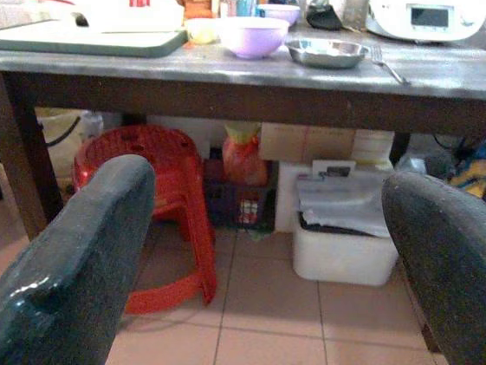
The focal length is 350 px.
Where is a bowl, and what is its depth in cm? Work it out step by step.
Position in the image: (252, 37)
Edge pixels: (220, 37), (284, 37)
Apparent span = 284 - 220 = 64 px
Real span ≈ 12.0 cm
Depth = focal length · real span / apparent span = 350 · 12.0 / 64 = 65.6 cm
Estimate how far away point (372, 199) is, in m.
1.045
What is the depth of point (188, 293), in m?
0.964
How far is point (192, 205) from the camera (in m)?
0.877
